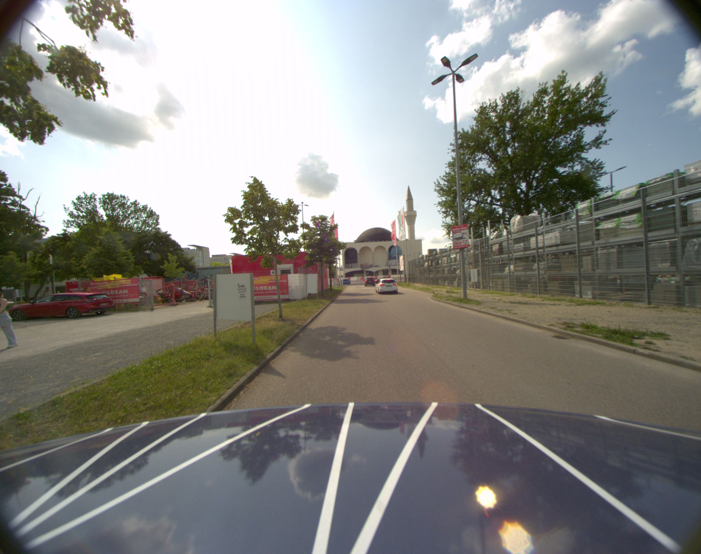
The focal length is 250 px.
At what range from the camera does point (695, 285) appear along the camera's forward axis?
27.7ft

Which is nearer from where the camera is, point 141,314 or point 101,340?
point 101,340

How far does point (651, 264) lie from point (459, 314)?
6425 mm

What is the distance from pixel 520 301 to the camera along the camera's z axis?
40.9 ft

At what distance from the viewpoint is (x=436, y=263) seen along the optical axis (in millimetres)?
32043

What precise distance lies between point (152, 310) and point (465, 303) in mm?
20272

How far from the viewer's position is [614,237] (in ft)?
33.1

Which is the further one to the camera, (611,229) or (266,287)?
(266,287)

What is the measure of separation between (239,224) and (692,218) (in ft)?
48.1

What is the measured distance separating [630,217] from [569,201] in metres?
24.4

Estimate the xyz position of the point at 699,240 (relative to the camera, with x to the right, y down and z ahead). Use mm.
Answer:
(11818, -1318, 8374)

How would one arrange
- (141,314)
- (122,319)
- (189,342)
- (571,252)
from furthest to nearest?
(141,314)
(122,319)
(571,252)
(189,342)

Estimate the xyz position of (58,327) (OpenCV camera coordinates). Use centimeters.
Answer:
(-1397, 225, 1170)

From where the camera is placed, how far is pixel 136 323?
11.7 m

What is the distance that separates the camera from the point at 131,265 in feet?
70.2

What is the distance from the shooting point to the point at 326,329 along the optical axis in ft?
27.2

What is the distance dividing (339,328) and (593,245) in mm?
11918

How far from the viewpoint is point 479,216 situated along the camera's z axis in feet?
86.7

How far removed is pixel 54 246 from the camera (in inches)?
1847

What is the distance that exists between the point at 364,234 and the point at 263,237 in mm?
69088

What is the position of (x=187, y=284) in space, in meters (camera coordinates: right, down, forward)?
(-24.89, 0.80, 37.27)

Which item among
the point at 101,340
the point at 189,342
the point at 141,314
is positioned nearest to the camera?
the point at 189,342

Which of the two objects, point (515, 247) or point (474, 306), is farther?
point (515, 247)
